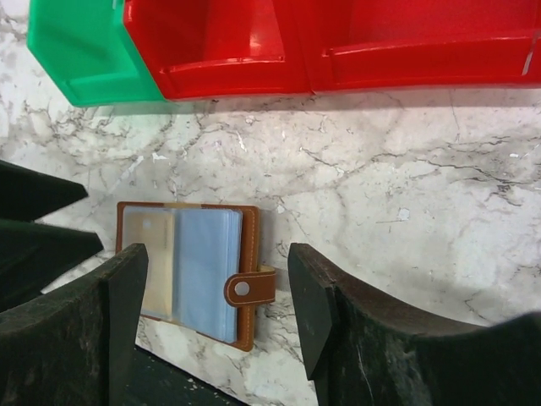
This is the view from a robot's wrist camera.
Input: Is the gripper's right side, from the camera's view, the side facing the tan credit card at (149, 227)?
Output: no
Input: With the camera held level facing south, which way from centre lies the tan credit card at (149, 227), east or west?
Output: east
